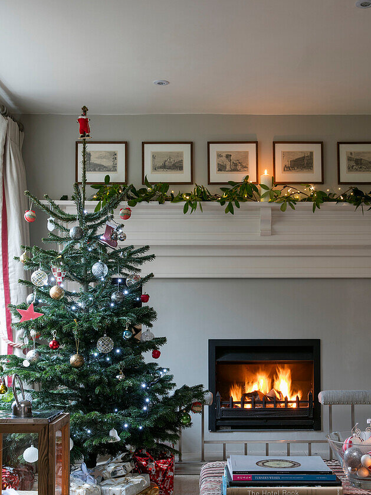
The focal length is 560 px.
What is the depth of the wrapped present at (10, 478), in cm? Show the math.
Opposite edges: (9, 466), (9, 488)
Real span ≈ 8.0 cm
Apparent span = 488 - 466 = 22 px
Depth = focal length * real span / apparent span = 560 * 8.0 / 22 = 203.6 cm
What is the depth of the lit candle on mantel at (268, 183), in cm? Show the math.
Opposite edges: (265, 169), (265, 201)
Real span ≈ 24.4 cm
Apparent span = 201 - 169 = 32 px
Depth = focal length * real span / apparent span = 560 * 24.4 / 32 = 427.0 cm
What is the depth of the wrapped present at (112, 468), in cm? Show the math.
Opposite edges: (91, 474), (132, 457)
Real span ≈ 24.7 cm
Apparent span = sqrt((132 - 91)^2 + (474 - 457)^2) = 44 px
Depth = focal length * real span / apparent span = 560 * 24.7 / 44 = 314.4 cm
